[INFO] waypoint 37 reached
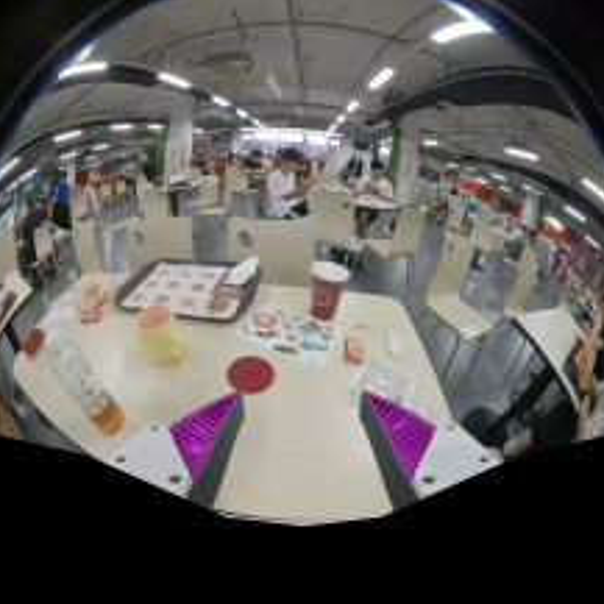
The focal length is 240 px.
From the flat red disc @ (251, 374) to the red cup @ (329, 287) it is 25 centimetres.
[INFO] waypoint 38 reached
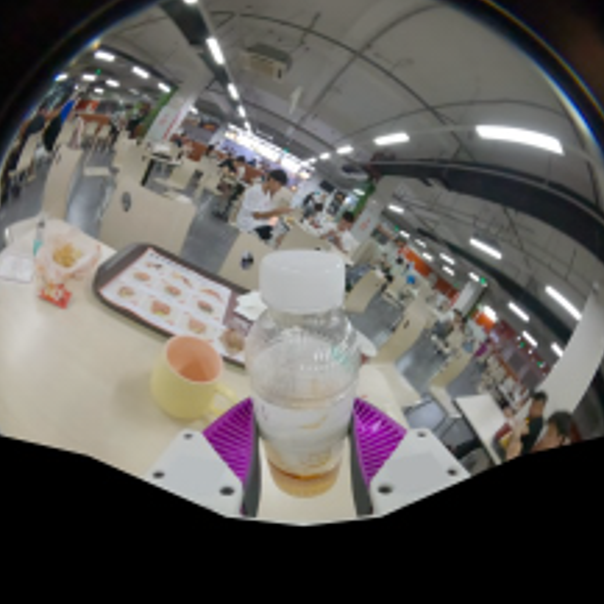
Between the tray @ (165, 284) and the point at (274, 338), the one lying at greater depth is the tray @ (165, 284).
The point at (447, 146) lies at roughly 323 centimetres from the camera.
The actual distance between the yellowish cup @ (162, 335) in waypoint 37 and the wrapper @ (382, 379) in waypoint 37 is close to 43 centimetres.
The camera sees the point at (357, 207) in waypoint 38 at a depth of 655 centimetres.
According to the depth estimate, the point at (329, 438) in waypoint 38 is 11 centimetres from the camera.
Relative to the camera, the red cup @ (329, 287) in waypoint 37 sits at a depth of 55 centimetres.
